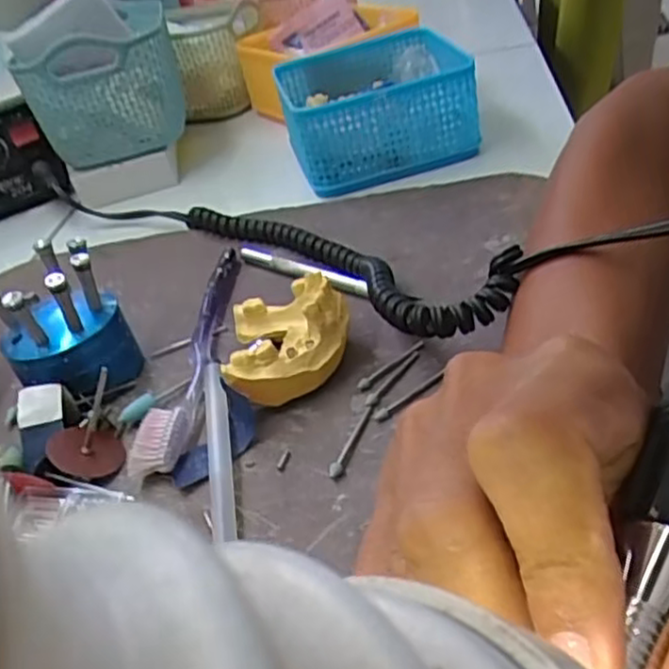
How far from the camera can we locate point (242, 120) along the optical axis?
0.695 m

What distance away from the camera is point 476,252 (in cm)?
40.0

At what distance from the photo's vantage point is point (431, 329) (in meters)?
0.310

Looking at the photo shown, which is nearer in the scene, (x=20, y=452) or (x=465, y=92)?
(x=20, y=452)

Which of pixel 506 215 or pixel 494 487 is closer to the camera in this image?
pixel 494 487

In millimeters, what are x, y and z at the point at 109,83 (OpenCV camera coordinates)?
(-163, -182, 533)

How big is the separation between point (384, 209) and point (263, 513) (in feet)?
0.826

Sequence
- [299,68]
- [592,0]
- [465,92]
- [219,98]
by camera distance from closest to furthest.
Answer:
[465,92] < [299,68] < [219,98] < [592,0]

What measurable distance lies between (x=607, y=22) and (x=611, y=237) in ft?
2.734

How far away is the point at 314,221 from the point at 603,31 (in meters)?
0.715

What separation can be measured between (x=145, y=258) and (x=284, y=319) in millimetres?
164

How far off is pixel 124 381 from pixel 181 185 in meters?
0.276

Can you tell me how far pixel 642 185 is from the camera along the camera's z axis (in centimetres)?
30.9

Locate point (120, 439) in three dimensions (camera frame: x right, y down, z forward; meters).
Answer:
(-0.100, 0.049, 0.338)

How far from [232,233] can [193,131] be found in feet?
0.830

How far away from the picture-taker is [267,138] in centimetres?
63.7

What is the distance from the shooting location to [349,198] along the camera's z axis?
0.499 metres

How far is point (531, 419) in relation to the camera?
12.0 cm

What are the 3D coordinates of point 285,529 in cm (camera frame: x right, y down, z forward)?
(-1.8, 7.3, 26.6)

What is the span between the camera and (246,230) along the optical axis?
470 millimetres

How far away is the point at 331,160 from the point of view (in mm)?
498

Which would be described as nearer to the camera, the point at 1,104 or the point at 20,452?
the point at 20,452

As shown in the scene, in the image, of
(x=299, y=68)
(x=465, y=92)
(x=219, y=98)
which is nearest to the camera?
(x=465, y=92)
